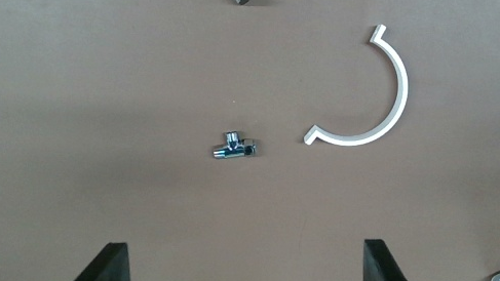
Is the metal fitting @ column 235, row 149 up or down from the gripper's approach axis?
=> down
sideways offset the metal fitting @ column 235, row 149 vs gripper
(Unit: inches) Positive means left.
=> 1.7
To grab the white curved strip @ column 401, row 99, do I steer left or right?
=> right
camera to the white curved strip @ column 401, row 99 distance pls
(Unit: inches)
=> 21.9
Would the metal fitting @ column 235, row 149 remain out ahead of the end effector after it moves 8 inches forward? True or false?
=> True.
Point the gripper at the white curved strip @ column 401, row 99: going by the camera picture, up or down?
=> up
